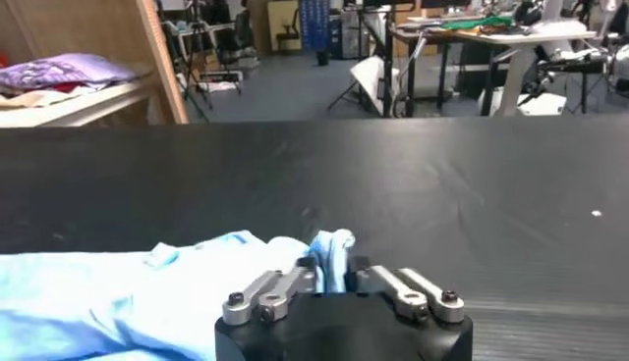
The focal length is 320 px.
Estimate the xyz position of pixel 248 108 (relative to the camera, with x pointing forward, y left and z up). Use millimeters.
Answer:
(3482, 744, 838)

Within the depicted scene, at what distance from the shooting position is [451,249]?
24.1 cm

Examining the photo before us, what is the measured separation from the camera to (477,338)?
178mm

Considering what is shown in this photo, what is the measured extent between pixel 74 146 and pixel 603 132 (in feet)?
2.430

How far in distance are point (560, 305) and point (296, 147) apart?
31.7 cm

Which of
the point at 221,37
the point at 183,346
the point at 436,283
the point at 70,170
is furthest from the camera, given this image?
the point at 221,37

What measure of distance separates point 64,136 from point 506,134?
2.234ft

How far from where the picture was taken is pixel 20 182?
39.5cm

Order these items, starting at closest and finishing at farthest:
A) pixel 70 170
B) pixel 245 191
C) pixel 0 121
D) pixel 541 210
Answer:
pixel 541 210 → pixel 245 191 → pixel 70 170 → pixel 0 121

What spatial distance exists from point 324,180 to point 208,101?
370.1 cm

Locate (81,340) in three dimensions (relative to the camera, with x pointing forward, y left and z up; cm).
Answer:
(18.1, 13.4, -8.8)

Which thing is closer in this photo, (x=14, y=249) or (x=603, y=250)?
(x=603, y=250)

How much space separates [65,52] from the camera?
48.30 inches

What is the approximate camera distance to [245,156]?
41.8cm

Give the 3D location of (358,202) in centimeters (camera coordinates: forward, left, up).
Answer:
(30.5, -3.8, -1.5)

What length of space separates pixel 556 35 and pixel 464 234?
1268mm

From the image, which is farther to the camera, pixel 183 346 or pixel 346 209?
pixel 346 209

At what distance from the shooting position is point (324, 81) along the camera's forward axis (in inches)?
168.42

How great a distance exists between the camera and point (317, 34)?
617.6 centimetres

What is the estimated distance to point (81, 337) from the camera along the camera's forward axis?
0.182 m

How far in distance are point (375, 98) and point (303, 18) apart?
402.3 centimetres

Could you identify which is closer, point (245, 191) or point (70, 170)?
point (245, 191)

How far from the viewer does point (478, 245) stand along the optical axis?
24.2 centimetres
